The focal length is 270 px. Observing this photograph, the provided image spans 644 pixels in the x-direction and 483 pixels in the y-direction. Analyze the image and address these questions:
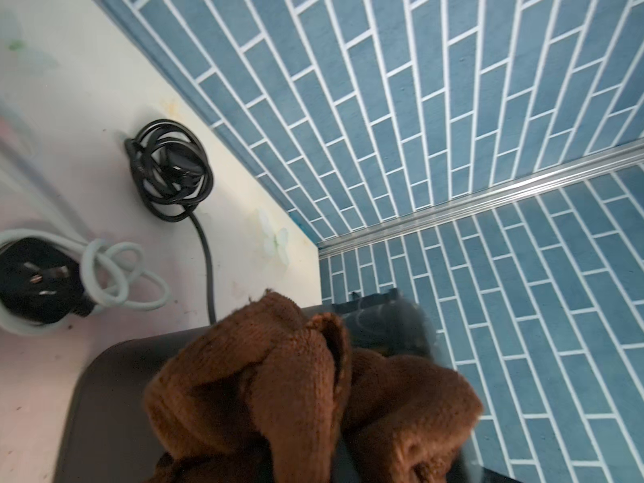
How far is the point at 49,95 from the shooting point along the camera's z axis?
21.2 centimetres

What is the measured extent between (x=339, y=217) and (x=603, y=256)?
0.499 m

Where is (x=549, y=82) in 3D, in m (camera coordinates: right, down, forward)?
(0.337, -0.220, 0.442)

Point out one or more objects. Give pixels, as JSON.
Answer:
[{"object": "cord", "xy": [170, 180]}]

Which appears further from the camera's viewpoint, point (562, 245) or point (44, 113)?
point (562, 245)

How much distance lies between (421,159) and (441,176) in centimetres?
7.6

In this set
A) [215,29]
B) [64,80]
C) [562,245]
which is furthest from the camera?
[562,245]

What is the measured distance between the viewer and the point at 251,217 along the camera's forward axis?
445 millimetres

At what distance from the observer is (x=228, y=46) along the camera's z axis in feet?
1.172

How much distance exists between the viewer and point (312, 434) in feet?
0.191

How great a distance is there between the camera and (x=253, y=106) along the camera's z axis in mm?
427

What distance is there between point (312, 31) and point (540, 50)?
31.0cm

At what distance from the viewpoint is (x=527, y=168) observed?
0.592m

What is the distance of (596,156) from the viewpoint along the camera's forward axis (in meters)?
0.570

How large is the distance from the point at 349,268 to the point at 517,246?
0.360 m

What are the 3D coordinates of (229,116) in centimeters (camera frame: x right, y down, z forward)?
(-15.1, -18.6, 43.6)

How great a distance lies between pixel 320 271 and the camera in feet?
2.435

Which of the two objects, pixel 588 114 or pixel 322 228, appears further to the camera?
pixel 322 228
